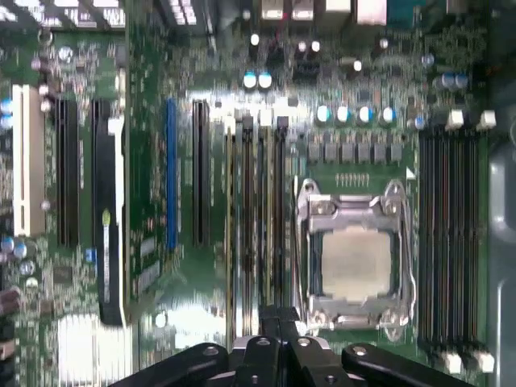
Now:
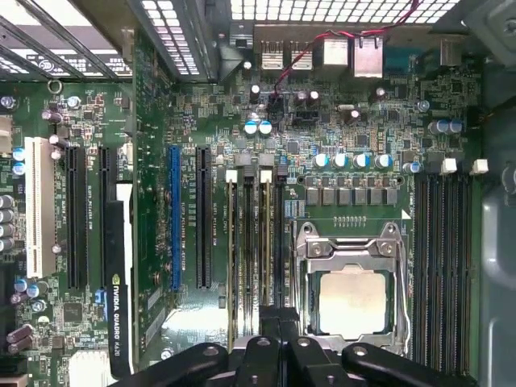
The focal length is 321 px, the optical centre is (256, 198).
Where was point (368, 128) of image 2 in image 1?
[371, 84]
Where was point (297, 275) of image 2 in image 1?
[298, 235]
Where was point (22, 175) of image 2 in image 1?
[10, 129]
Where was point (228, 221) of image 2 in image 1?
[226, 177]
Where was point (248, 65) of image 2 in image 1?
[247, 16]
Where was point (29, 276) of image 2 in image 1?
[16, 234]
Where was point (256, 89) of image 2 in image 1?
[256, 41]
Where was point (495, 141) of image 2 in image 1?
[502, 96]
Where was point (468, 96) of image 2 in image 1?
[474, 52]
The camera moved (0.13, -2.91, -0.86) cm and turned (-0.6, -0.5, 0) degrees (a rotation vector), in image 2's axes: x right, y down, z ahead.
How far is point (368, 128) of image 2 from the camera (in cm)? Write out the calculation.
Match in image 1: (371, 84)
Lens distortion: small
Without the rotation = (371, 84) rotated by (0.6, 0.5, 0) degrees = (375, 80)
Disparity in y = 80 - 128 = -48 px
Pixels from centre = 80 - 198 = -118 px
Depth = (focal length × move down - pixels from centre × move ahead) / disparity = (321 × (-2.91) - (-118) × (-0.86)) / (-48) = (-934.11 - 101.48) / (-48) = -1035.59 / (-48) = 21.6 cm
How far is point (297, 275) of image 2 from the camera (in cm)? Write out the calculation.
Match in image 1: (298, 235)
Lens distortion: small
Without the rotation = (298, 235) rotated by (0.6, 0.5, 0) degrees = (301, 232)
Disparity in y = 232 - 275 = -43 px
Pixels from centre = 232 - 198 = 34 px
Depth = (focal length × move down - pixels from centre × move ahead) / disparity = (321 × (-2.91) - 34 × (-0.86)) / (-43) = (-934.11 - (-29.24)) / (-43) = -904.87 / (-43) = 21.0 cm
